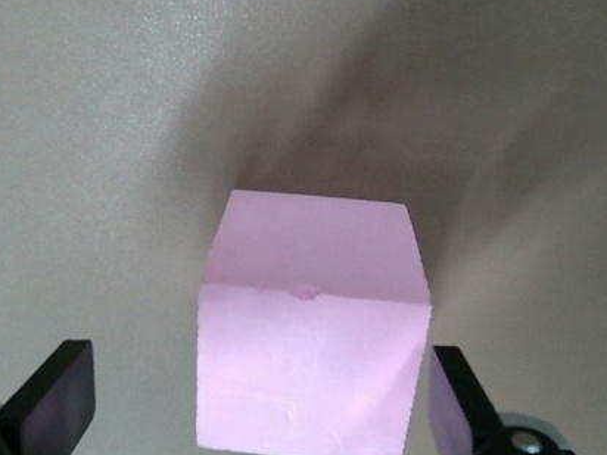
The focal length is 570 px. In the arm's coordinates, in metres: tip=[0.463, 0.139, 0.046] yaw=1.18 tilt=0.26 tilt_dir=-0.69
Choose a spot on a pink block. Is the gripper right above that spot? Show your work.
Pink block: pixel (313, 326)
Where the gripper would land: (262, 373)
Error right in the picture: about 0.015 m
Error up in the picture: about 0.020 m
Picture right, in the arm's axes = (cos(yaw), sin(yaw)) = (cos(1.18), sin(1.18)) = (0.381, 0.925)
Picture up, in the arm's axes = (-sin(yaw), cos(yaw)) = (-0.925, 0.381)
Move = error right * picture right + error up * picture up = 0.015 * (0.381, 0.925) + 0.020 * (-0.925, 0.381) = (-0.013, 0.021) m
Goal = tip + move = (0.463, 0.139) + (-0.013, 0.021) = (0.450, 0.160) m
Length of the move = sqrt((-0.013)^2 + 0.021^2) = 0.025 m
Lined up (within 0.02 m)? 0.025 >= 0.02, so no
